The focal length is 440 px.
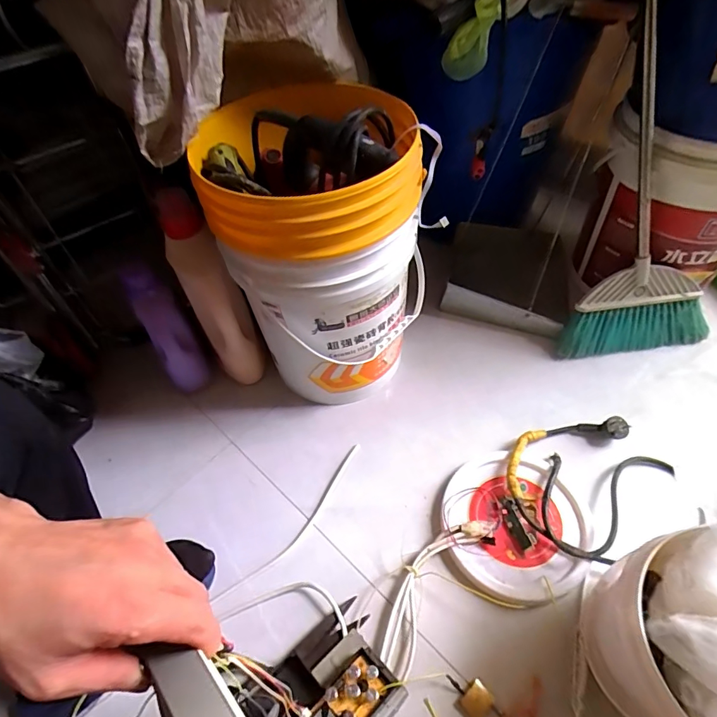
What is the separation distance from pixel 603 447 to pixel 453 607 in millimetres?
377

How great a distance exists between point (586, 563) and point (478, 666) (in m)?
0.216

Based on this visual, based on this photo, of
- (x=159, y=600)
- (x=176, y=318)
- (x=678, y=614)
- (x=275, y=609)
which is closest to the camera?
(x=159, y=600)

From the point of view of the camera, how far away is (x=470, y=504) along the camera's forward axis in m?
0.705

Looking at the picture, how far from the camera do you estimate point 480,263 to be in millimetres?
1095

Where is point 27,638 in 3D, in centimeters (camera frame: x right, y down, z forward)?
(-16.3, 13.8, 21.8)

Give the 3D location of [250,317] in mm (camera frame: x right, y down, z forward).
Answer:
(-186, -70, 763)

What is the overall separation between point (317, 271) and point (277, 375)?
343mm

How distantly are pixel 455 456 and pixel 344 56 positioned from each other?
2.139 feet

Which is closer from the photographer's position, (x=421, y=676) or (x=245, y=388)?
(x=421, y=676)

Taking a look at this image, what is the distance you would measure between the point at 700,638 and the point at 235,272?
64.3 cm

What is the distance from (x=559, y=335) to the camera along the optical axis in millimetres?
880

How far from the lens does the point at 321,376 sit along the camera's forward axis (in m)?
0.772

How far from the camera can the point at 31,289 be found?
2.621 ft

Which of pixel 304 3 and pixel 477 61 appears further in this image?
pixel 477 61

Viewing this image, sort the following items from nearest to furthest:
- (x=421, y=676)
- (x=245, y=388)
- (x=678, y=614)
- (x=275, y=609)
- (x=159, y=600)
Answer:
(x=159, y=600) → (x=678, y=614) → (x=421, y=676) → (x=275, y=609) → (x=245, y=388)

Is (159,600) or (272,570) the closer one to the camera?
(159,600)

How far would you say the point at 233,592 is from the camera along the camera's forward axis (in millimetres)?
665

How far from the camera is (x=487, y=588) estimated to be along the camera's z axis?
2.086ft

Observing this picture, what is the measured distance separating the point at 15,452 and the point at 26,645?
0.206 metres

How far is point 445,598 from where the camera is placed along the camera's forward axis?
639 mm

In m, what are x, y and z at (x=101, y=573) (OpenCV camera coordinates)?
(-0.138, 0.116, 0.238)

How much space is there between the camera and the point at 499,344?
3.012 ft
